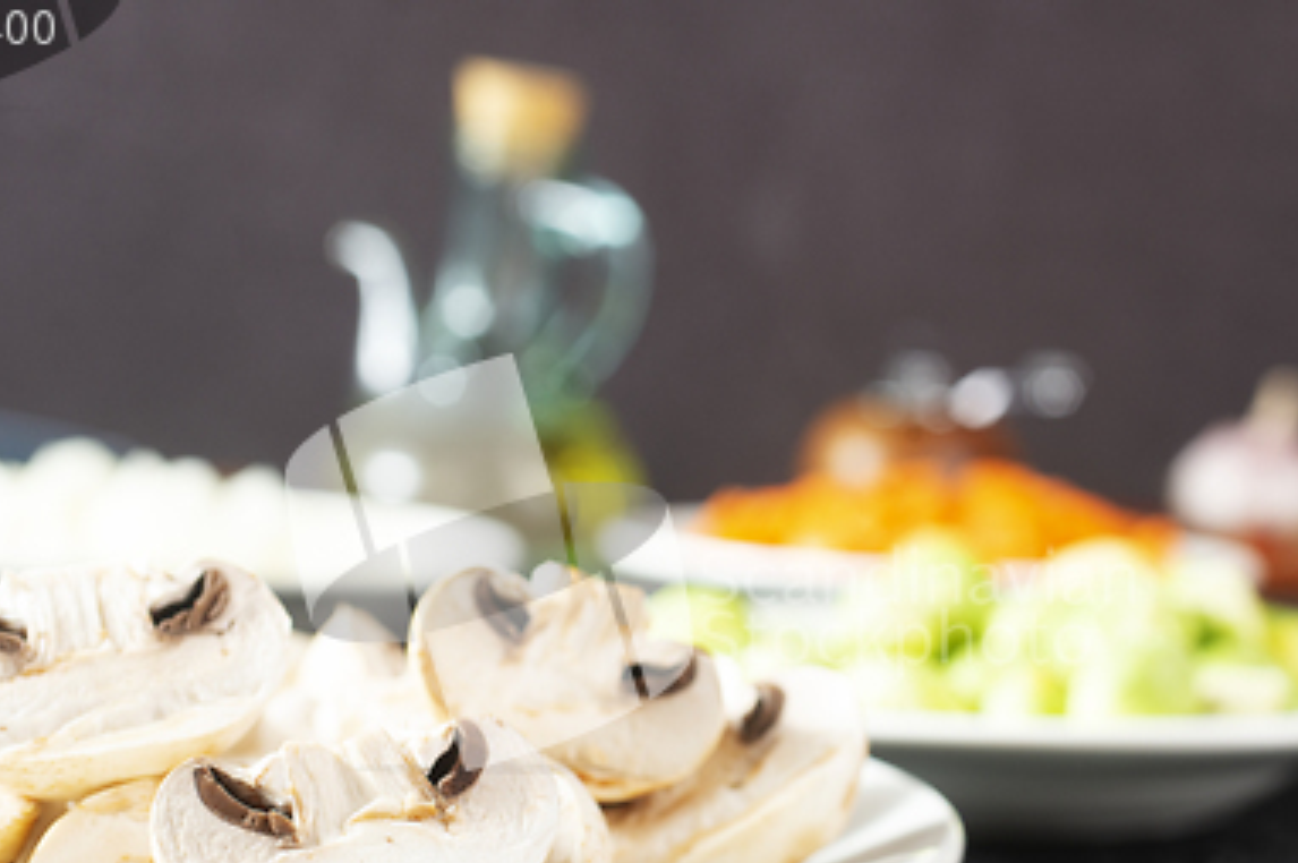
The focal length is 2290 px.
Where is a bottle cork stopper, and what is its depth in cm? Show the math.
Position in the image: (514, 117)
Edge pixels: (453, 107), (579, 127)
Size in pixels = sqrt((579 - 453)^2 + (127 - 107)^2) = 128 px
Actual size ≈ 4.1 cm
Distance from the camera = focal length * actual size / size in pixels = 2290 * 4.1 / 128 = 73.4 cm
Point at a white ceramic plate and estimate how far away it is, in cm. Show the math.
Position in the image: (790, 558)
Edge pixels: (599, 545), (1258, 565)
Size in pixels = sqrt((1258 - 599)^2 + (565 - 545)^2) = 659 px
Actual size ≈ 17.8 cm
Distance from the camera = focal length * actual size / size in pixels = 2290 * 17.8 / 659 = 61.9 cm
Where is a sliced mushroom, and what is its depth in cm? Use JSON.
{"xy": [361, 844], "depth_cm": 30.7}
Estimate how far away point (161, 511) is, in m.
0.632
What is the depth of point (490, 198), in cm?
75.5
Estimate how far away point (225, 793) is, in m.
0.309
